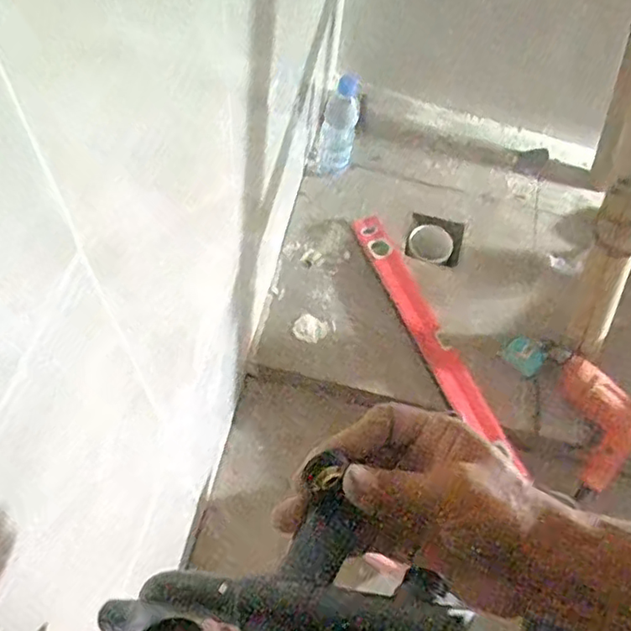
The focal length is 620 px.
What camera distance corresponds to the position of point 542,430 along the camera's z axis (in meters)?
1.12

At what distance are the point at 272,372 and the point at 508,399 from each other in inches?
17.00

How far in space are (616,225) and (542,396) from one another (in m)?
0.36

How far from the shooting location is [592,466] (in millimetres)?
1114

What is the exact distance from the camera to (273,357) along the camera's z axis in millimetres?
1147

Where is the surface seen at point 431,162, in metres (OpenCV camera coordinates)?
(0.258, -0.340, 1.367)

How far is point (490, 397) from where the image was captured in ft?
3.71

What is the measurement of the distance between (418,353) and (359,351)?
0.346 ft

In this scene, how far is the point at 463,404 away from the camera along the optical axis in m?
1.08

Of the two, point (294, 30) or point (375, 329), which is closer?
point (294, 30)

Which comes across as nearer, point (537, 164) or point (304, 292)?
point (304, 292)

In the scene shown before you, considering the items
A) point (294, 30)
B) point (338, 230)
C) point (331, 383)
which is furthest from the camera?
point (338, 230)

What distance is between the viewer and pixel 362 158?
136.3 cm

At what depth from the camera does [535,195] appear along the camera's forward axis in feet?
4.34

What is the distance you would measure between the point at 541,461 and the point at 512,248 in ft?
1.39

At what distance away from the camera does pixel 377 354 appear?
110.9cm

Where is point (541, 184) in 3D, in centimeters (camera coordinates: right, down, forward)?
(48.8, -28.3, 132.7)

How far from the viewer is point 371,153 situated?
1358 millimetres

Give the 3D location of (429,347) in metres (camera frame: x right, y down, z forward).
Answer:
(0.203, 0.058, 1.097)

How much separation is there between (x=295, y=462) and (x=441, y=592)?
744 mm

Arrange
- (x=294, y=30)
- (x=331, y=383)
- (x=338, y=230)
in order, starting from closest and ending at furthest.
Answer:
1. (x=294, y=30)
2. (x=331, y=383)
3. (x=338, y=230)

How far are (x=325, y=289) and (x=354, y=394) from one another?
22.0cm

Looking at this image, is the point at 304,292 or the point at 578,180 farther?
the point at 578,180
